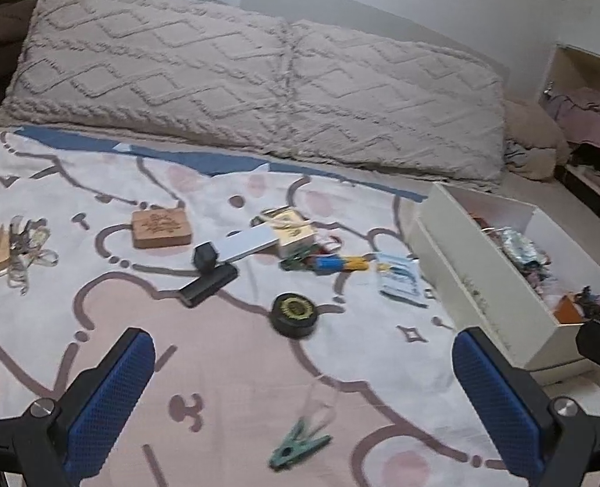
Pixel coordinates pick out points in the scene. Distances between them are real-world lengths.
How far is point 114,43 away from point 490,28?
1.403 m

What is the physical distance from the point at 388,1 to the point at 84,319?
1.348 m

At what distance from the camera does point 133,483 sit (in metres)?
0.191

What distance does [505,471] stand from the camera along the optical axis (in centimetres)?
24.7

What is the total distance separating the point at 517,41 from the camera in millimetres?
1181

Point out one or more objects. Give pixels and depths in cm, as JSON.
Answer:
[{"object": "wooden block", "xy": [162, 227], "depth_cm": 42.7}, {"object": "black round tin", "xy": [296, 312], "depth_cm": 35.6}, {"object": "black clip", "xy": [209, 282], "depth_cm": 38.1}, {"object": "green clothespin", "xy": [297, 443], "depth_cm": 25.0}, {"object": "white box", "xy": [472, 271], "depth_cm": 41.3}]

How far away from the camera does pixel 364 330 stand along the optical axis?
0.374 m

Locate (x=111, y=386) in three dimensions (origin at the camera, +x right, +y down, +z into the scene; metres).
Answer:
(-0.050, 0.038, 0.080)

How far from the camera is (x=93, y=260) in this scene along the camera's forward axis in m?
0.360

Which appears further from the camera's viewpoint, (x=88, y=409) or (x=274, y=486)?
(x=274, y=486)

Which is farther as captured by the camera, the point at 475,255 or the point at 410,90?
the point at 410,90

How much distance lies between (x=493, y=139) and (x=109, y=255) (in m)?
1.009

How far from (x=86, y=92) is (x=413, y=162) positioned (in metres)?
0.772

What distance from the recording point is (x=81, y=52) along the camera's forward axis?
22.68 inches

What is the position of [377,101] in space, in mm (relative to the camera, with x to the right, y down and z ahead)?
(191, -350, 820)

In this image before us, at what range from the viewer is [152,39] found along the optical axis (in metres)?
0.637

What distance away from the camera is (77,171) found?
46.7cm

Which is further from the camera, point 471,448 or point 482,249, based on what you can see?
point 482,249
